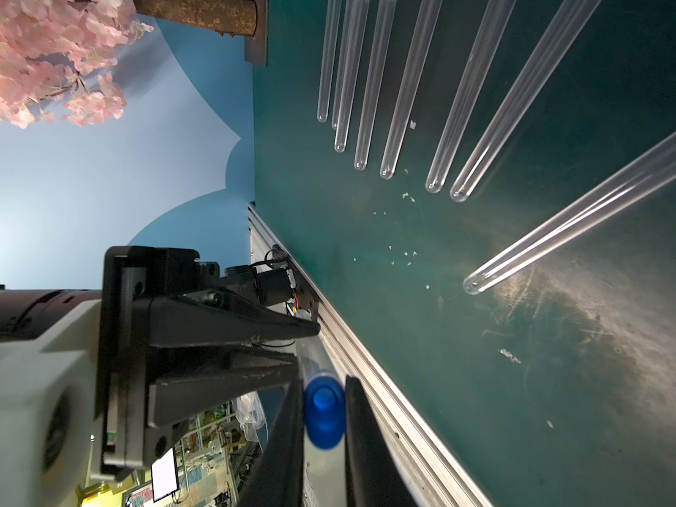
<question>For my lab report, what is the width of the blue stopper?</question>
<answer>12mm</answer>
